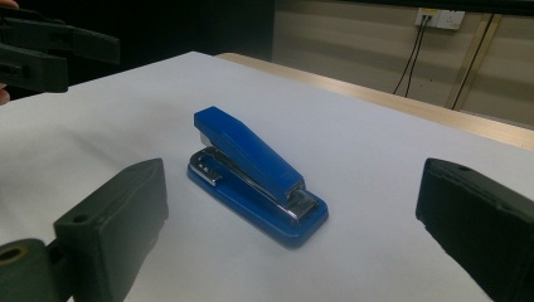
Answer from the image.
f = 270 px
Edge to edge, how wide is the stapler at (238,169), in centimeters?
5.9 centimeters
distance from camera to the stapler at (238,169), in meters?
0.230 meters
